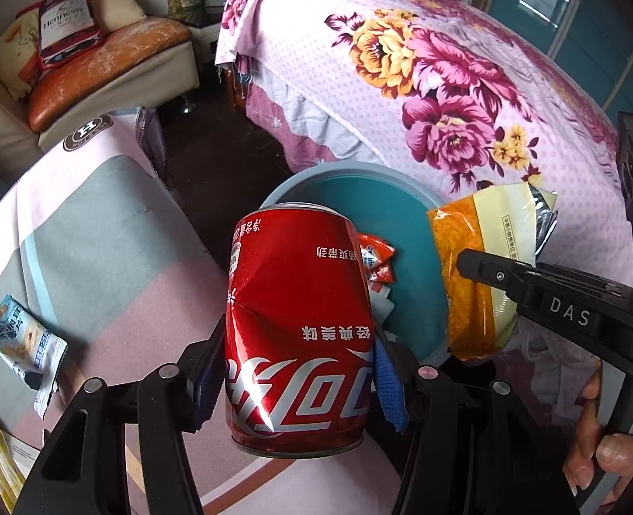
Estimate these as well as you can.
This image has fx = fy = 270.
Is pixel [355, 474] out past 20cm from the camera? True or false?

False

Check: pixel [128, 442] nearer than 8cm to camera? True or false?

False

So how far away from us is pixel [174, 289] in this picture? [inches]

6.3in

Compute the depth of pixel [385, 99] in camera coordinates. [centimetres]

31.3cm

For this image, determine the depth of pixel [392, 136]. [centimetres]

34.6cm

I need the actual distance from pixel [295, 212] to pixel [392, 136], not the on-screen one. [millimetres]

312mm

